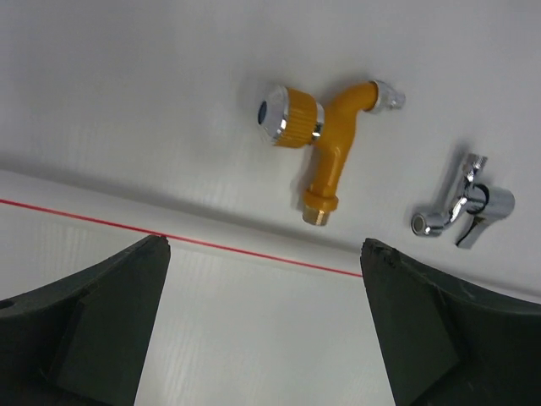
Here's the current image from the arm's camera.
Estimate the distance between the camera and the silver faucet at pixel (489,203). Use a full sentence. Along the camera's viewing axis, the silver faucet at pixel (489,203) is 283mm out.
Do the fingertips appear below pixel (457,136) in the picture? Yes.
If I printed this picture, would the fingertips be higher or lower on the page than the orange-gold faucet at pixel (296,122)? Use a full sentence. The fingertips are lower in the picture.
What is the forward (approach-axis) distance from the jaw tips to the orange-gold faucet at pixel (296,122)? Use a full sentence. In the pointing direction, the distance still to close between the jaws and the orange-gold faucet at pixel (296,122) is 88mm.
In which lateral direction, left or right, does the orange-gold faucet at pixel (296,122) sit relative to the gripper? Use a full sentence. With the gripper as reference, the orange-gold faucet at pixel (296,122) sits to the right.
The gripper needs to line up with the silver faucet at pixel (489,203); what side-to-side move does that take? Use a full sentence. With respect to the gripper tips, the lateral displacement of the silver faucet at pixel (489,203) is 192mm right.
